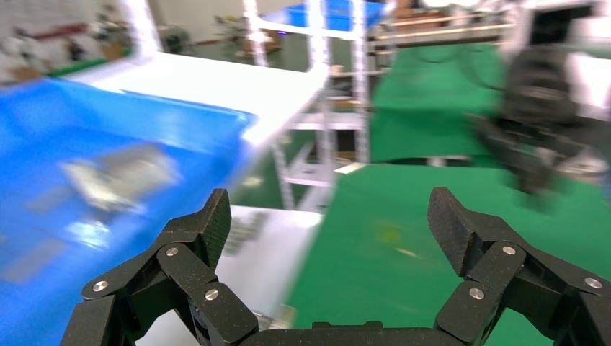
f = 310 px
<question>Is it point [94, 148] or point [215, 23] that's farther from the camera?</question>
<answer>point [215, 23]</answer>
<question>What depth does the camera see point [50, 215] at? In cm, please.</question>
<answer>34</answer>
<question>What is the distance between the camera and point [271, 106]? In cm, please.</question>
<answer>60</answer>
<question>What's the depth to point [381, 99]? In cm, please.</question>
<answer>142</answer>
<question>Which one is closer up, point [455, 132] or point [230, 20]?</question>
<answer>point [455, 132]</answer>
